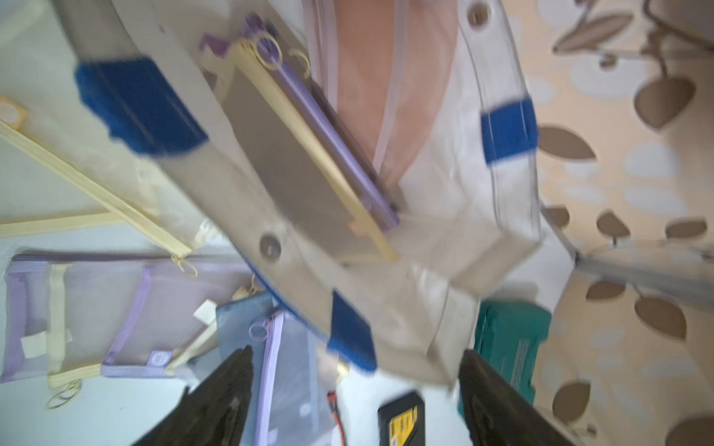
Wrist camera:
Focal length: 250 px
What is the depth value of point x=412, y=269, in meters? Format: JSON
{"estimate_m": 0.237}
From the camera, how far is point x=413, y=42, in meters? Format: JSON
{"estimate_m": 0.173}
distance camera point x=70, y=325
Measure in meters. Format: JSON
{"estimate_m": 0.266}
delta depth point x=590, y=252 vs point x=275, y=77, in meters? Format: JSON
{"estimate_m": 0.428}
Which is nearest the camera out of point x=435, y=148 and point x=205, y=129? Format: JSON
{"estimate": "point x=205, y=129"}
